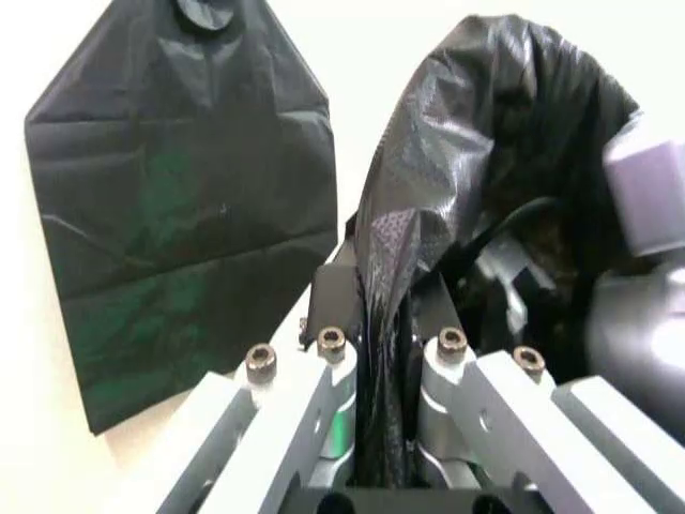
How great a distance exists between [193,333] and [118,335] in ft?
0.241

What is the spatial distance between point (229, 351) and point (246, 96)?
0.226 metres

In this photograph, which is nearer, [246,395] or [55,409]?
[246,395]

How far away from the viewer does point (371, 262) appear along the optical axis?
0.353ft

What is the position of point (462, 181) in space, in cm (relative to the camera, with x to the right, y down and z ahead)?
(3.9, -1.8, 11.0)

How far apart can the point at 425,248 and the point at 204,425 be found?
2.75 inches

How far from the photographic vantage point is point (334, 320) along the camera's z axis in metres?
0.097

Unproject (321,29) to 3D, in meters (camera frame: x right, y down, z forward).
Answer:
(-0.021, -0.207, 0.418)

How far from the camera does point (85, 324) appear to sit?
342 millimetres

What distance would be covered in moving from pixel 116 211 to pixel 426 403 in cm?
34.8

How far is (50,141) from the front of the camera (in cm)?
30.1

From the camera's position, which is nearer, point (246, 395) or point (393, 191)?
point (246, 395)

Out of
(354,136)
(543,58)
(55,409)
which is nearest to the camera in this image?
(543,58)

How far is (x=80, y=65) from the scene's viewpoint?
0.301m

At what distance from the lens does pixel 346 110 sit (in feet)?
1.514

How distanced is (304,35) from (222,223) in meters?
0.192

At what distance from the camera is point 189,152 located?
13.98 inches

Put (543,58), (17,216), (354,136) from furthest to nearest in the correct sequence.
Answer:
(354,136) → (17,216) → (543,58)

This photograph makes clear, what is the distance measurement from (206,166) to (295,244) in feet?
0.431

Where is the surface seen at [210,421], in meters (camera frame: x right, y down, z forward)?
(-0.025, 0.024, 0.069)

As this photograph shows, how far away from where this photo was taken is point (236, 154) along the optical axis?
381 millimetres

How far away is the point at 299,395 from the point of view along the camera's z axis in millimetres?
70

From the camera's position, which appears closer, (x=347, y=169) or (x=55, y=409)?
(x=55, y=409)
